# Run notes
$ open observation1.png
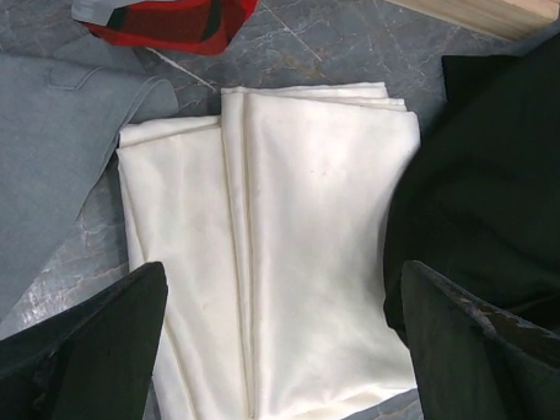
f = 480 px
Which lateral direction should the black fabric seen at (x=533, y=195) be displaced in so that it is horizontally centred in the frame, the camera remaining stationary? left
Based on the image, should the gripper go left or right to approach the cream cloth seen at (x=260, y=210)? left
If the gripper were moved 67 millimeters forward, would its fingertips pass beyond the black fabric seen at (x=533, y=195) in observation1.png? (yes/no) no
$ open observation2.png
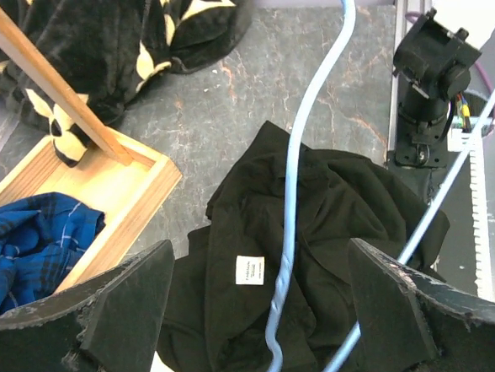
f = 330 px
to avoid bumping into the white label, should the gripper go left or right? right
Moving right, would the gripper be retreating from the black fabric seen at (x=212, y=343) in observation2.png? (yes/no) yes
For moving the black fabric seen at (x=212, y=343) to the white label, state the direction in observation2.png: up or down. up
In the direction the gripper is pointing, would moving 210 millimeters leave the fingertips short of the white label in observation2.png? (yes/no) no
